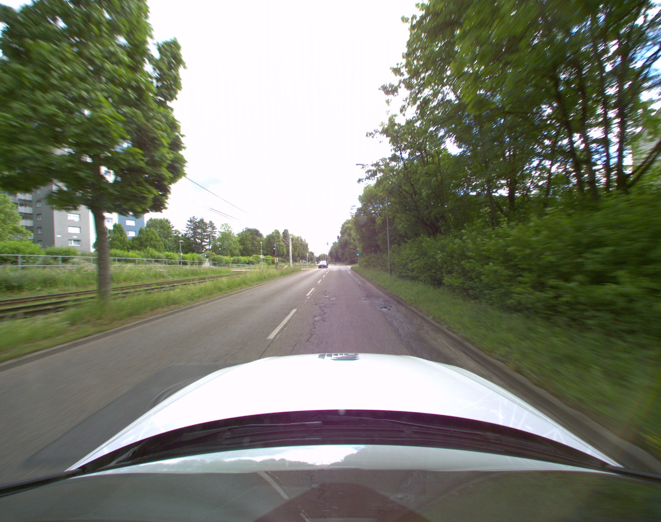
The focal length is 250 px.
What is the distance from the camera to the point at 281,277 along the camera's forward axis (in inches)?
878

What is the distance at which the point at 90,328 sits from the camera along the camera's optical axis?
5282 millimetres

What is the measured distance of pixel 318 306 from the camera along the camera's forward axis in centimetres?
823

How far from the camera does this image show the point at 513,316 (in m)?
4.97

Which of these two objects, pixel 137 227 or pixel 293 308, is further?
pixel 137 227

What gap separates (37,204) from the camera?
52570mm

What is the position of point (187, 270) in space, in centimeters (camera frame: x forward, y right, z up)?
(2566, -1527, -115)

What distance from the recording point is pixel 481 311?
544 centimetres

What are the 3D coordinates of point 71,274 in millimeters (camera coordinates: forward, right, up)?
(15004, -16000, -919)

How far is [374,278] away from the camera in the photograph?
1569cm

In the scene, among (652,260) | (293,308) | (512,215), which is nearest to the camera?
(652,260)

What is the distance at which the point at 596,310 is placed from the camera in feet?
13.6

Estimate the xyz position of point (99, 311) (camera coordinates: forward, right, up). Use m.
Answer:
(6.33, -6.03, -1.30)

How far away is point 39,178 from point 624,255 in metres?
10.8

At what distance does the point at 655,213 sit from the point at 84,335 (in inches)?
409

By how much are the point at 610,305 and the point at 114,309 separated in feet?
35.5

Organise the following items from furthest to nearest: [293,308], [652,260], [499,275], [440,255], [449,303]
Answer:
[440,255]
[293,308]
[449,303]
[499,275]
[652,260]

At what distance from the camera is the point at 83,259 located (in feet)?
67.6

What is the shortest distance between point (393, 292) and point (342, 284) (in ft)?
18.6

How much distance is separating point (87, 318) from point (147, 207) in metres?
2.99

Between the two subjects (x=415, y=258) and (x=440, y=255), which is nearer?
(x=440, y=255)

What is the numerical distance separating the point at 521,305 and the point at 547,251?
4.85 feet

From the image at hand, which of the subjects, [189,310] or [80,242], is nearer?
[189,310]
